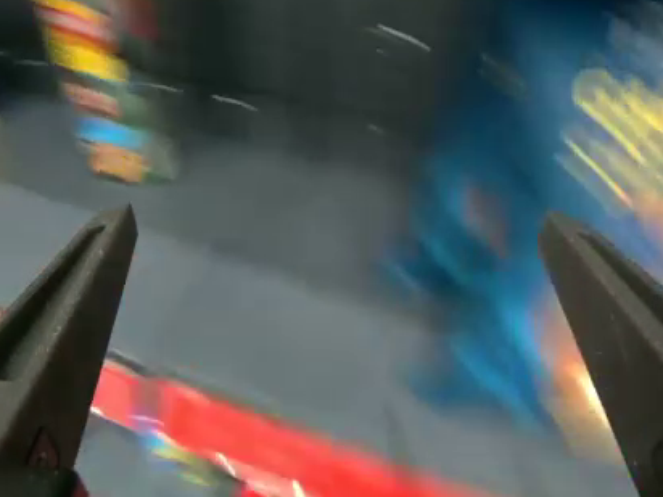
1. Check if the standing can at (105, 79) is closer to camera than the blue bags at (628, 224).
no
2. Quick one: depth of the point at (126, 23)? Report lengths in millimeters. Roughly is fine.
372
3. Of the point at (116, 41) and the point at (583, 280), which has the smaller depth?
point at (583, 280)
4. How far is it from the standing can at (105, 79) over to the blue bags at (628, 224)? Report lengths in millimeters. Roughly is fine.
365
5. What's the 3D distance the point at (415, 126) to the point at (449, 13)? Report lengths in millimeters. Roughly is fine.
96
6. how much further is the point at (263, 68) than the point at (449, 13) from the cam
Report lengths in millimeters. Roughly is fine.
92
